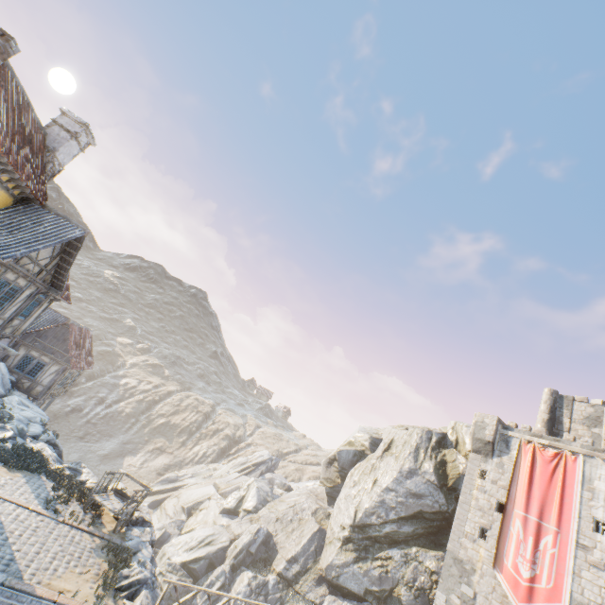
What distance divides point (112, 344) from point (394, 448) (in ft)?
205

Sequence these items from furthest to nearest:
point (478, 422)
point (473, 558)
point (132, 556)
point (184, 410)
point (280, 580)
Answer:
point (184, 410) > point (280, 580) > point (478, 422) > point (473, 558) > point (132, 556)

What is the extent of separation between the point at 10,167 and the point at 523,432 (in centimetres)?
3099

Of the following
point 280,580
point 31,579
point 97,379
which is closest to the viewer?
point 31,579

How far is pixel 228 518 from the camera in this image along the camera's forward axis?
32969 millimetres

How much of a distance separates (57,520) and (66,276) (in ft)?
34.1

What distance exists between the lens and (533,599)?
1597cm

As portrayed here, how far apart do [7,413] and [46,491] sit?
7946 mm

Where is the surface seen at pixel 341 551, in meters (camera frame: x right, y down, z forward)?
(3.16, 20.05, 24.34)

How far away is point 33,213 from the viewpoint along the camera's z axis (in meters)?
13.1

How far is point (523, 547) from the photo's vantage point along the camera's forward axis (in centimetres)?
1731

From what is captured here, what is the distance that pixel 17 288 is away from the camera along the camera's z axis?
13.1 metres

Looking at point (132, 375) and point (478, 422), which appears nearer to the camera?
point (478, 422)

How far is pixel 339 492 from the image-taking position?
32844 mm

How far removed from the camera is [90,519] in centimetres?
1266

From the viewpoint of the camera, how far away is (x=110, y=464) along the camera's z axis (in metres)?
39.9

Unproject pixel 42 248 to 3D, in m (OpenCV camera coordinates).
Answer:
(-10.45, -2.18, 12.14)

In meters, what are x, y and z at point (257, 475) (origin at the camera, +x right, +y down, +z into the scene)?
(-6.01, 23.10, 40.50)

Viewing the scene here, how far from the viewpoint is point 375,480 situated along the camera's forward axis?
88.2ft

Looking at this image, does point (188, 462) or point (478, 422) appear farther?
point (188, 462)

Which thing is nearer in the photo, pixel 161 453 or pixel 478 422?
pixel 478 422

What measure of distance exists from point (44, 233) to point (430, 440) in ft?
101

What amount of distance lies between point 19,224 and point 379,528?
29.7 meters
